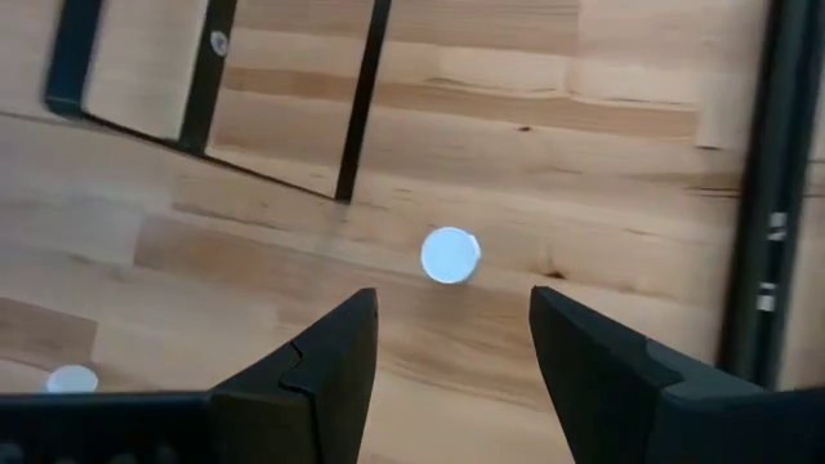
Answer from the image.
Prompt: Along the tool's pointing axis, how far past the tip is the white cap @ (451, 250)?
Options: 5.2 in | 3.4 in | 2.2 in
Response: 3.4 in

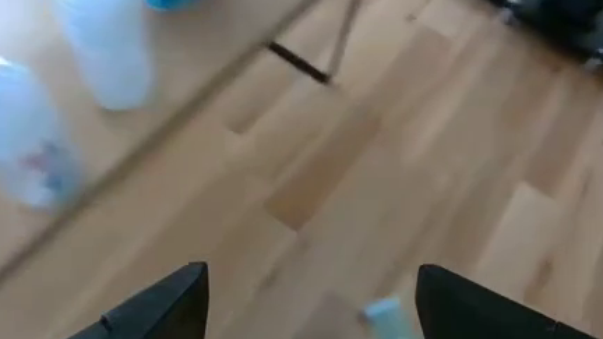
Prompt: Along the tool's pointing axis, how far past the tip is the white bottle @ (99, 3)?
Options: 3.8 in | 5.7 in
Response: 3.8 in

